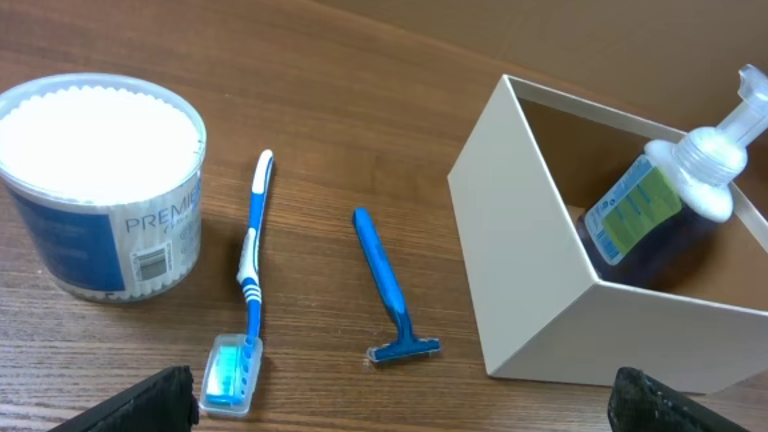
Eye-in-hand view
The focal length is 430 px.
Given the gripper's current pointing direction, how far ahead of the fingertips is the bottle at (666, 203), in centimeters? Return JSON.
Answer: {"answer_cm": 21.5}
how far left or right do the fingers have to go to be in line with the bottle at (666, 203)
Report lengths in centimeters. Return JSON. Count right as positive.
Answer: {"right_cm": 18.6}
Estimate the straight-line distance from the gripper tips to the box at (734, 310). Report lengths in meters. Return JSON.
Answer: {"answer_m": 0.205}
